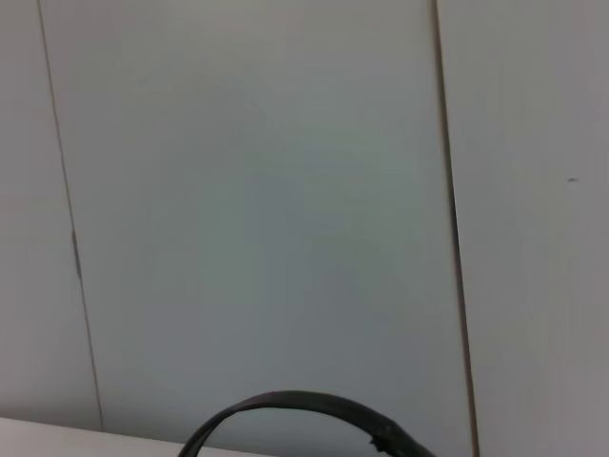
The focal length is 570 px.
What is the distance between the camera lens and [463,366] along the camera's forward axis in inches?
16.54

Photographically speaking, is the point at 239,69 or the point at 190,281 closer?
the point at 239,69

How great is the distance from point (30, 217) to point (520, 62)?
0.50m

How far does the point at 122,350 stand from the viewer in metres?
0.58

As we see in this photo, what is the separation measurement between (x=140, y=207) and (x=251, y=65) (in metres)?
0.18

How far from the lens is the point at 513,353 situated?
1.310 feet

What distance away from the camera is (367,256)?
0.44m

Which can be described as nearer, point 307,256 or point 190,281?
point 307,256

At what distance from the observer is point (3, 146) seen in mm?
615

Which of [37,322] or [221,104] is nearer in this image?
[221,104]

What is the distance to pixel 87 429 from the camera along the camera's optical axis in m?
0.62

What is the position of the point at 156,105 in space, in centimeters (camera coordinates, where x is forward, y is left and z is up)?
(52.5, 14.0, 11.3)

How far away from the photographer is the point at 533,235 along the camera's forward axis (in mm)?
382

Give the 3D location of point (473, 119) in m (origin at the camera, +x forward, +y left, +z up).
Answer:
(0.390, -0.109, 0.074)

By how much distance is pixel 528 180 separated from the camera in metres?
0.38

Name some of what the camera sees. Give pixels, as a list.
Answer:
- handle (304,404)

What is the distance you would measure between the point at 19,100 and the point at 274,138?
0.998ft

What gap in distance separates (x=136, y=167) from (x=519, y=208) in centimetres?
34.6
